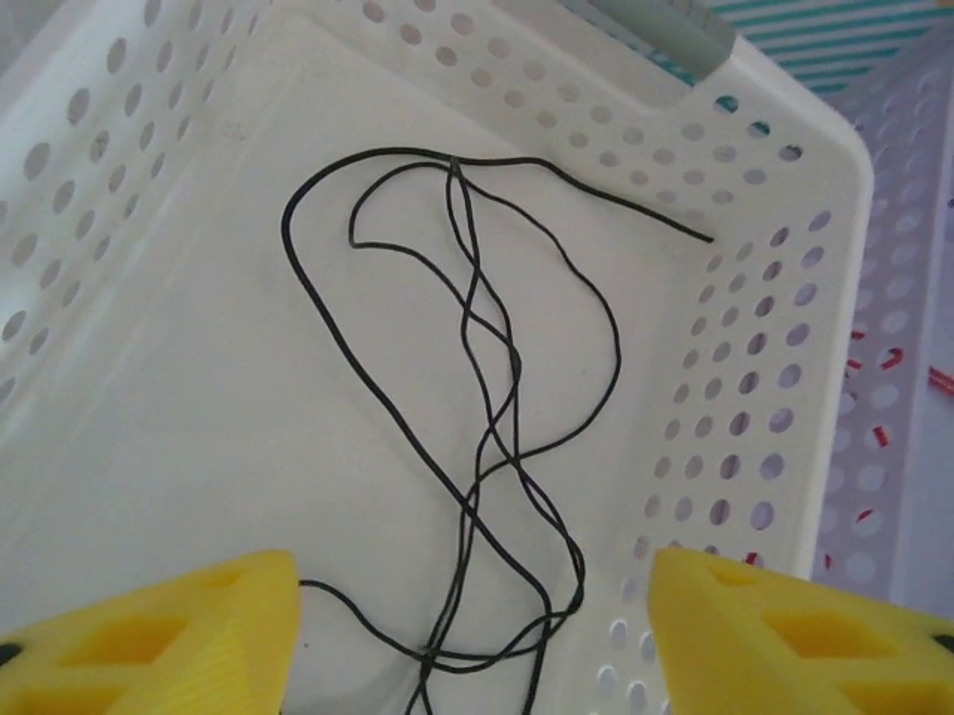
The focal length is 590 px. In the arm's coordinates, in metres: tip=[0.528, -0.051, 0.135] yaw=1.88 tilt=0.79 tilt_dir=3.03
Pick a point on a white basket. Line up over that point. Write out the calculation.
White basket: pixel (190, 425)
Going straight down, the gripper lands at: (346, 547)
Error right in the image ≈ -0.049 m
Error up in the image ≈ 0.037 m
Image right, in the arm's axes = (cos(yaw), sin(yaw)) = (cos(1.88), sin(1.88)) = (-0.304, 0.953)
Image up, in the arm's axes = (-sin(yaw), cos(yaw)) = (-0.953, -0.304)
Move = error right · image right + error up · image up = -0.049 · (-0.304, 0.953) + 0.037 · (-0.953, -0.304) = (-0.020, -0.058) m
Target = tip + move = (0.528, -0.051) + (-0.020, -0.058) = (0.508, -0.109) m
Distance to move = √((-0.020)² + (-0.058)²) = 0.061 m
Lined up to begin with (within 0.02 m)? 0.061 ≥ 0.02, so no
